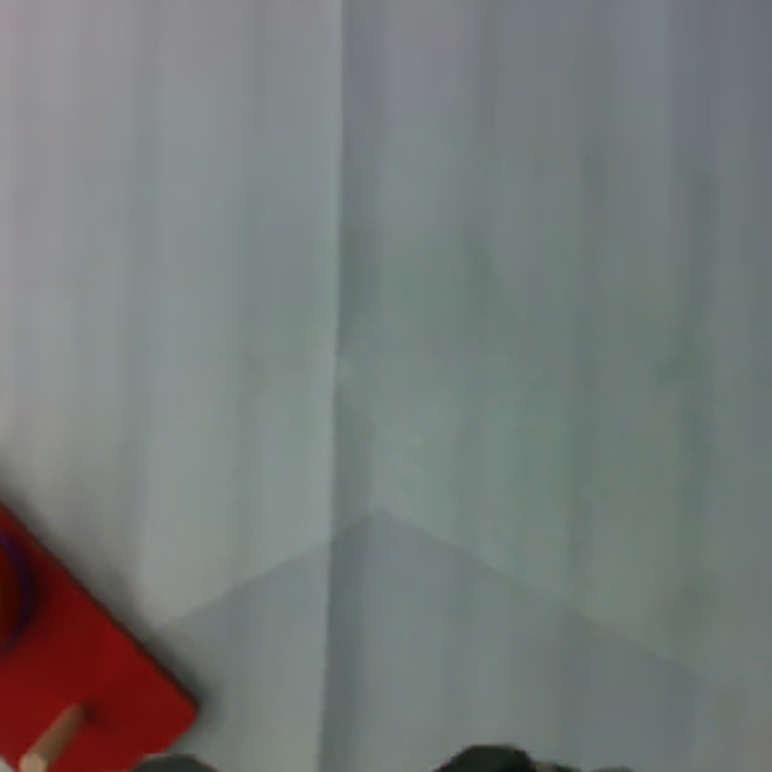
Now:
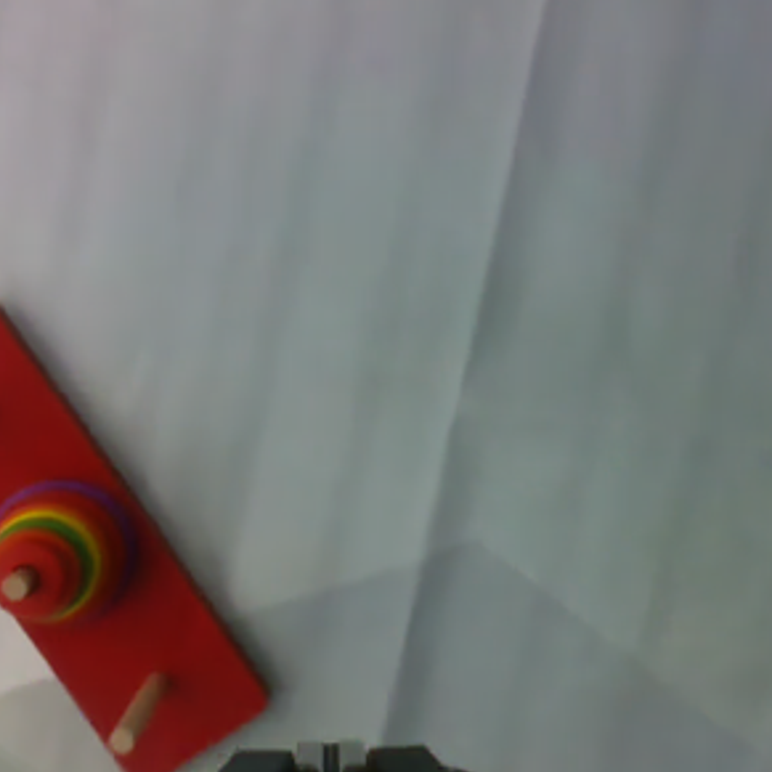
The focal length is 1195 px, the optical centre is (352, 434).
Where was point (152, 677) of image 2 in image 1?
[69, 709]
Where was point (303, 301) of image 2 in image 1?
[162, 296]
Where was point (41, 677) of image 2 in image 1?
out of view
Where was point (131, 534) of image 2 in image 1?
[22, 563]
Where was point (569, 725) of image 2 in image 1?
[509, 684]
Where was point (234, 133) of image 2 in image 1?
[64, 140]
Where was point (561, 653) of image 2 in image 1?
[487, 611]
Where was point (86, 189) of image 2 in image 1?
out of view
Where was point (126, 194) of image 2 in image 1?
out of view
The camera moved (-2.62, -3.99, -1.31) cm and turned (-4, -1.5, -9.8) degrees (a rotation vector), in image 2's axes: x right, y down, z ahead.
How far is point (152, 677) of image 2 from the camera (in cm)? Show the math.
Match in image 1: (69, 709)
Lens distortion: small
Without the rotation = (69, 709) rotated by (4, 1.5, 9.8) degrees = (70, 573)
Shift in y = 573 - 677 = -104 px
Pixels from centre = 573 - 434 = 139 px
Depth = (focal length · move down - pixels from centre · move ahead) / shift = (1195 · (-3.99) - 139 · (-1.31)) / (-104) = (-4768.05 - (-182.09)) / (-104) = -4585.96 / (-104) = 44.1 cm
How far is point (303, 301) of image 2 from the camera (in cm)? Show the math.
Match in image 1: (162, 296)
Lens distortion: small
Without the rotation = (162, 296) rotated by (4, 1.5, 9.8) degrees = (225, 184)
Shift in y = 184 - 301 = -117 px
Pixels from centre = 184 - 434 = -250 px
Depth = (focal length · move down - pixels from centre · move ahead) / shift = (1195 · (-3.99) - (-250) · (-1.31)) / (-117) = (-4768.05 - 327.5) / (-117) = -5095.55 / (-117) = 43.6 cm
